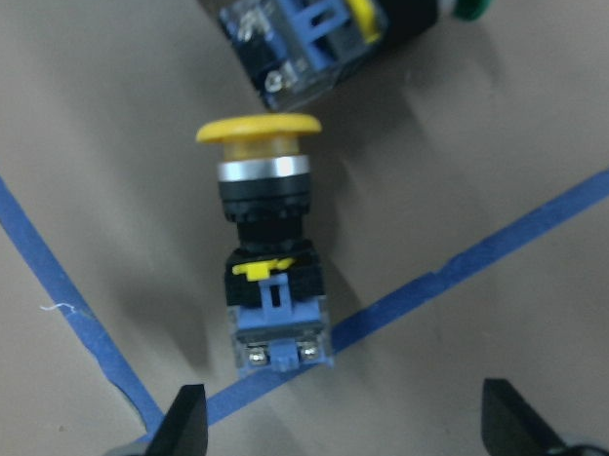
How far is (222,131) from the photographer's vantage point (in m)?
0.13

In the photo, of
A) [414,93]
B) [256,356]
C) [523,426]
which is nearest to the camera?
[523,426]

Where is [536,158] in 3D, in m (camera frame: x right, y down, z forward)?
(0.085, -0.026, 0.166)

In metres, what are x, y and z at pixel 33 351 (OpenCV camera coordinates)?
(-0.101, 0.046, 0.168)

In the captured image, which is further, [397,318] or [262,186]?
[397,318]

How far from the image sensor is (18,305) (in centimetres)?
16.6

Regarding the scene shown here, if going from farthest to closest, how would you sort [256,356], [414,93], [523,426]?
[414,93]
[256,356]
[523,426]

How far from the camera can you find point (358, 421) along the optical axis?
0.18m

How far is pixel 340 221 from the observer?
0.547ft

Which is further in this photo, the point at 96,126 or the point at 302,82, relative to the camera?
the point at 96,126

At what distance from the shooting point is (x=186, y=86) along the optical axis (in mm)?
159

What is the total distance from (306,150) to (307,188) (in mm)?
27

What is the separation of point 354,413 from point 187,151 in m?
0.12

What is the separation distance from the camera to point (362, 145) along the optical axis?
0.16 metres

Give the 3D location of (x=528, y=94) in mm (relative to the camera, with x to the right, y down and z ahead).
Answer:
(81, -48, 163)

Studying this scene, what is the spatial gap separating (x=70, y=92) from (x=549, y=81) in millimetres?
170

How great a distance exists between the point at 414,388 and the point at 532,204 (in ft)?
0.27

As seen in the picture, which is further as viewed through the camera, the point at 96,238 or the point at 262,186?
the point at 96,238

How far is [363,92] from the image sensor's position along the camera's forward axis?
0.16 metres

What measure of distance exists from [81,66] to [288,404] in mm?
144

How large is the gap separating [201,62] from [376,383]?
5.31 inches

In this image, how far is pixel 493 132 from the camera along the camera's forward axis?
0.16 meters

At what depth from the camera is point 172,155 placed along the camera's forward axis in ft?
0.53
